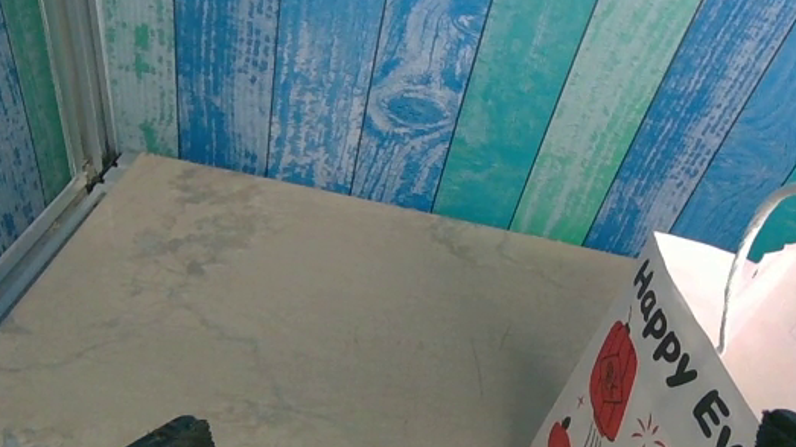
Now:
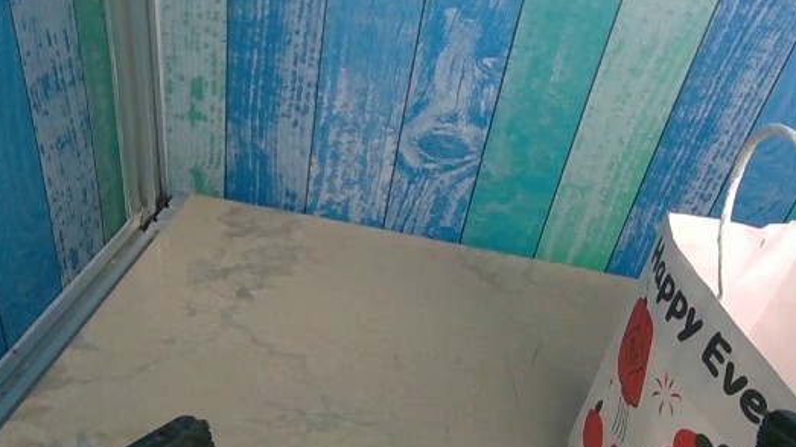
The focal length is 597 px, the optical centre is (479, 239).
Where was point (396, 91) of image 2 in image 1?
[363, 49]
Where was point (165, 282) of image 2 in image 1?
[107, 255]
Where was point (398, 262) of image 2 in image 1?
[363, 233]
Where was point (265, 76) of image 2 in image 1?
[218, 27]
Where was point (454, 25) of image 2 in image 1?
out of view
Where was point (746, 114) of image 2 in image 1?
[741, 88]
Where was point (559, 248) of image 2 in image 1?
[535, 220]
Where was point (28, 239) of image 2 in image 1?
out of view
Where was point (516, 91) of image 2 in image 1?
[495, 54]
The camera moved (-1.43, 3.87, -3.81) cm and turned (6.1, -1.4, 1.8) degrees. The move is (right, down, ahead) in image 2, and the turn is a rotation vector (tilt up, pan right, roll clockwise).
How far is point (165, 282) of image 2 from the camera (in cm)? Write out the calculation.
Same point in image 1: (107, 255)
Lens distortion: small
With the camera's turn undone = (107, 255) rotated by (-6.1, 1.4, -1.8) degrees = (125, 330)
Parallax in y = 330 - 282 = 48 px
Pixels from centre = 330 - 239 = 91 px
Depth = (focal length × move down - pixels from centre × move ahead) / parallax = (597 × 3.87 - 91 × (-3.81)) / 48 = (2310.39 - (-346.71)) / 48 = 2657.1 / 48 = 55.4 cm
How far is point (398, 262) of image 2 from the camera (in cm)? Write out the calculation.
Same point in image 1: (363, 233)
Lens distortion: small
With the camera's turn undone = (363, 233) rotated by (-6.1, 1.4, -1.8) degrees = (378, 300)
Parallax in y = 300 - 262 = 38 px
Pixels from centre = 300 - 239 = 61 px
Depth = (focal length × move down - pixels from centre × move ahead) / parallax = (597 × 3.87 - 61 × (-3.81)) / 38 = (2310.39 - (-232.41)) / 38 = 2542.8 / 38 = 66.9 cm
